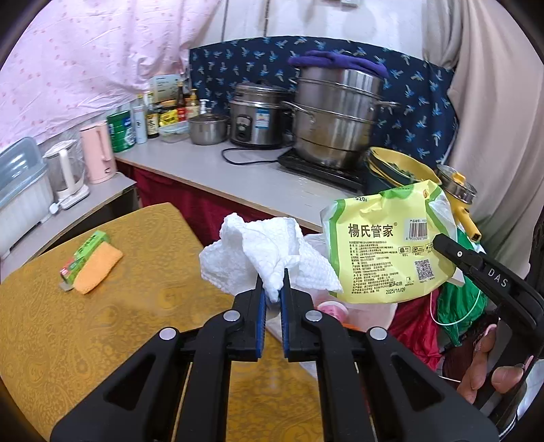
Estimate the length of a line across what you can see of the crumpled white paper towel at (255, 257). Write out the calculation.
True size ≈ 8.9 cm
Endpoints: (200, 254), (330, 263)
Size in the image = √((330 − 200)² + (263 − 254)²) = 130 px
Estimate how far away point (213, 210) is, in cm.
72.0
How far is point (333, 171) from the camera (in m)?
0.600
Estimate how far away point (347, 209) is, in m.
0.178
